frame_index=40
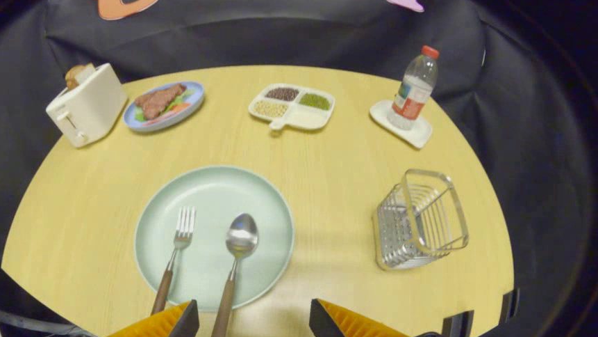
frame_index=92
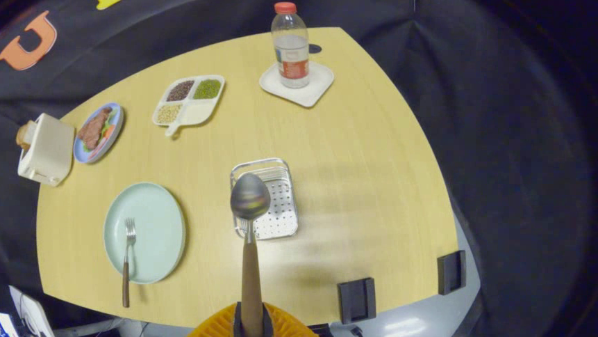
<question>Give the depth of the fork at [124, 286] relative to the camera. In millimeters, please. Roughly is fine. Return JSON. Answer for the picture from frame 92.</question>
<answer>{"estimate_mm": 241}</answer>
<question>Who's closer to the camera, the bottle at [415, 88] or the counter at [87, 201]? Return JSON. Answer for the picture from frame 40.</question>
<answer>{"estimate": "counter"}</answer>
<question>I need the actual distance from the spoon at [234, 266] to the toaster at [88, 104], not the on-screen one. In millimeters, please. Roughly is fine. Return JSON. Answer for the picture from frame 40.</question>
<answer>{"estimate_mm": 481}</answer>
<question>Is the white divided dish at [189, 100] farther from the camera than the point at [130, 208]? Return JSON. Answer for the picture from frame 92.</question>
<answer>{"estimate": true}</answer>
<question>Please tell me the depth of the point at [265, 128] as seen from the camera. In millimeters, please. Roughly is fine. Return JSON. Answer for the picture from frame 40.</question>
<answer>{"estimate_mm": 407}</answer>
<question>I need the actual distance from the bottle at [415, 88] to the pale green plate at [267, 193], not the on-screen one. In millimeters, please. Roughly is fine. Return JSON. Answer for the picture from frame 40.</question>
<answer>{"estimate_mm": 362}</answer>
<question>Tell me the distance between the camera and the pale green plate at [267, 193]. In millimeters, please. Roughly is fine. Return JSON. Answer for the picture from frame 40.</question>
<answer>{"estimate_mm": 286}</answer>
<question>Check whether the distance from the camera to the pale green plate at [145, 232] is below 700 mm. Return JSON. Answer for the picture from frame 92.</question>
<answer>{"estimate": true}</answer>
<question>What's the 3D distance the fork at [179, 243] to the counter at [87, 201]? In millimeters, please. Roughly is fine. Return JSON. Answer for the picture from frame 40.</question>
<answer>{"estimate_mm": 240}</answer>
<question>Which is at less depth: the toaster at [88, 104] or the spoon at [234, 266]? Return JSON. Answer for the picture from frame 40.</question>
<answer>{"estimate": "spoon"}</answer>
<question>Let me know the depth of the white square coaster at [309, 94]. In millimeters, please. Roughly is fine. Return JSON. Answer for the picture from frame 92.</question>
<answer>{"estimate_mm": 433}</answer>
